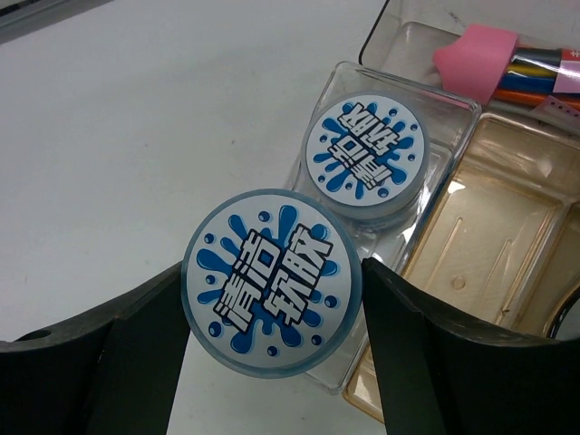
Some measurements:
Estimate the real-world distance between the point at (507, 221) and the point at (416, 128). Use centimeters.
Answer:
10.5 cm
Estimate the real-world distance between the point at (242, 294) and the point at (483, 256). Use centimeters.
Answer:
17.4 cm
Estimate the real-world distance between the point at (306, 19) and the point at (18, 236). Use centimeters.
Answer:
31.0 cm
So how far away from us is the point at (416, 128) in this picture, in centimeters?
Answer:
17.2 cm
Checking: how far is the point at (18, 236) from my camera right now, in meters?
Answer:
0.314 m
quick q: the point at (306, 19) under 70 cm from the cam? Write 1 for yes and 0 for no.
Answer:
1
